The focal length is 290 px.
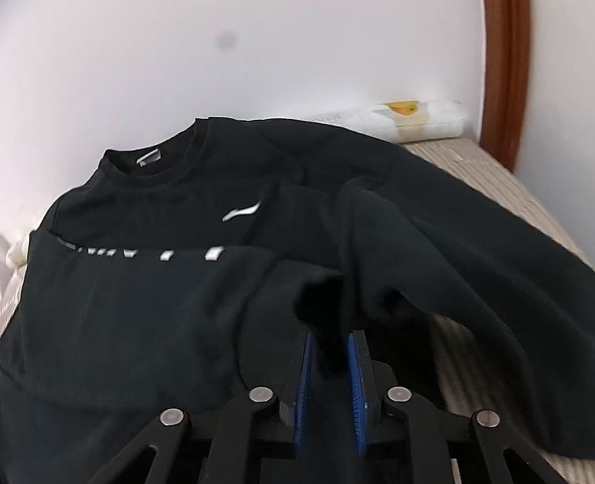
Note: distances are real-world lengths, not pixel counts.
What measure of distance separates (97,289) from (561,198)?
64.7 cm

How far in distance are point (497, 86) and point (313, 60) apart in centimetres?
30.3

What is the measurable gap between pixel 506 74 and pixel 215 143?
0.46 m

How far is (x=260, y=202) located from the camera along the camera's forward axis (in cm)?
30.6

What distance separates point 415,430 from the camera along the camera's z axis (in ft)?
0.18

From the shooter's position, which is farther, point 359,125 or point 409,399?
point 359,125

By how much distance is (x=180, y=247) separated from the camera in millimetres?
283

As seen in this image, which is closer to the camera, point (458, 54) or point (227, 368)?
point (227, 368)

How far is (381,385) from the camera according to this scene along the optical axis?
0.248ft

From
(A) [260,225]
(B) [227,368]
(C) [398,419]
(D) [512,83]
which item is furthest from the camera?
(D) [512,83]

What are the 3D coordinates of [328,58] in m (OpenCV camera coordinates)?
(0.035, -0.245, 0.331)

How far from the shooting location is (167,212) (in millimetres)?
329

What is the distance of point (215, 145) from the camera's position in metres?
0.34

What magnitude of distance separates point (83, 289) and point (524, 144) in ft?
2.25

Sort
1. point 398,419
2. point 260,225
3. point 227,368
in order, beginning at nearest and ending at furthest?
1. point 398,419
2. point 227,368
3. point 260,225

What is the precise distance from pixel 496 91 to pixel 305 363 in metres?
0.51

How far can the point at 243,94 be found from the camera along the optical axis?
350mm

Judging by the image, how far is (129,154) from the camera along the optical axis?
36.9 cm

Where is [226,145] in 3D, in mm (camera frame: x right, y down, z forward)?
(-90, -119, 340)

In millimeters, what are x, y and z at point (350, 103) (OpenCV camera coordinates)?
(69, -195, 371)

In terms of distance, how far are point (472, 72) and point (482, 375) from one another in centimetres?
43.9

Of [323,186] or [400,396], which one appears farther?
[323,186]

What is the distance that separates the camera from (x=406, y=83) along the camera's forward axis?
1.166ft
